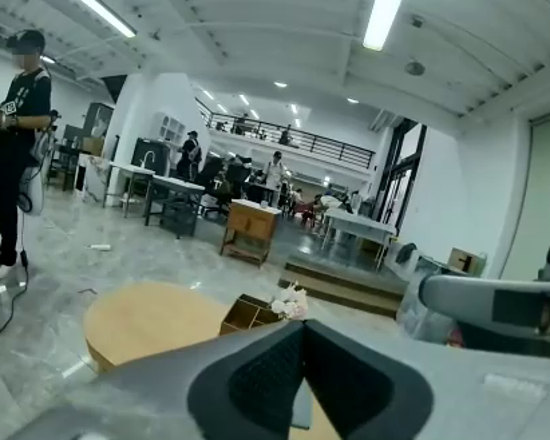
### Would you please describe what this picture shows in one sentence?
A gripper is in the foreground of a large, bright indoor space with a round-edged wooden table, a wooden cabinet, several desks, people and an upper level with a railing.

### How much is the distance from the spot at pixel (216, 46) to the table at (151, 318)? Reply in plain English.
The real-world distance between the spot at pixel (216, 46) and the table at (151, 318) is approximately 3.25 m.

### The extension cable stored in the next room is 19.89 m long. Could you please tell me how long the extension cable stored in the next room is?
The extension cable stored in the next room is 19.89 m long.

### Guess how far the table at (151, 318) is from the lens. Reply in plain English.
The camera is separated from the table at (151, 318) by 0.63 m.

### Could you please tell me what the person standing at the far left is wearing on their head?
The person at the far left is wearing a cap on their head.

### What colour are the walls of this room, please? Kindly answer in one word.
White

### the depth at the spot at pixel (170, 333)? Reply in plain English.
From where the picture was taken, the spot at pixel (170, 333) is about 0.60 m away.

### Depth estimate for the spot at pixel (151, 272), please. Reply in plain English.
From where the picture was taken, the spot at pixel (151, 272) is about 1.71 m away.

